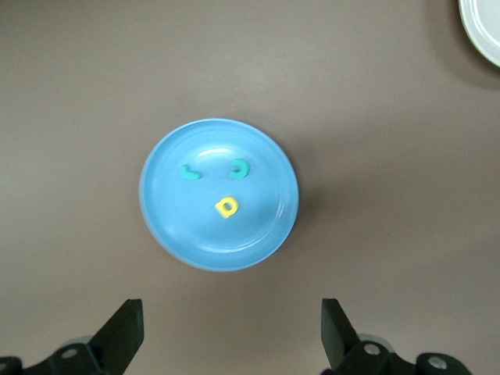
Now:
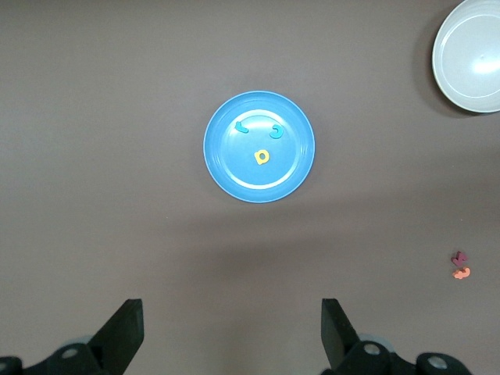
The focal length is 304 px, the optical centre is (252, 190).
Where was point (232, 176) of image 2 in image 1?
[191, 242]
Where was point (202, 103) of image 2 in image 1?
[130, 150]
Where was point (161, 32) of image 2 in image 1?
[47, 64]
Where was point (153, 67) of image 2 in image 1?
[52, 116]
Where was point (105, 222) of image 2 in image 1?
[54, 320]
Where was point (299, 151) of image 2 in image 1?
[277, 190]
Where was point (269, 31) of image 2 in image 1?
[196, 25]
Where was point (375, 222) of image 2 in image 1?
[405, 262]
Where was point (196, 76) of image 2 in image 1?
[111, 116]
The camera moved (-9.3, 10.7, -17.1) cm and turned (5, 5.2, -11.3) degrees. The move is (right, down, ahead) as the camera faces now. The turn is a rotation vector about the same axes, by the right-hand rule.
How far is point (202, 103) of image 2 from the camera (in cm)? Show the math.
In image 1: (130, 150)
Lens distortion: small
Corrected for the turn = (130, 150) rotated by (-5, -5.2, 11.3) degrees = (107, 149)
Parallax in x = 107 − 202 = -95 px
Pixels from centre = 107 − 252 = -145 px
Depth = (focal length × move right − pixels from centre × move ahead) / parallax = (304 × (-9.3) − (-145) × (-17.1)) / (-95) = (-2827.2 − 2479.5) / (-95) = -5306.7 / (-95) = 55.9 cm
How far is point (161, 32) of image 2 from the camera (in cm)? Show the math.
In image 1: (47, 64)
Lens distortion: small
Corrected for the turn = (47, 64) rotated by (-5, -5.2, 11.3) degrees = (41, 46)
Parallax in x = 41 − 161 = -120 px
Pixels from centre = 41 − 252 = -211 px
Depth = (focal length × move right − pixels from centre × move ahead) / parallax = (304 × (-9.3) − (-211) × (-17.1)) / (-120) = (-2827.2 − 3608.1) / (-120) = -6435.3 / (-120) = 53.6 cm
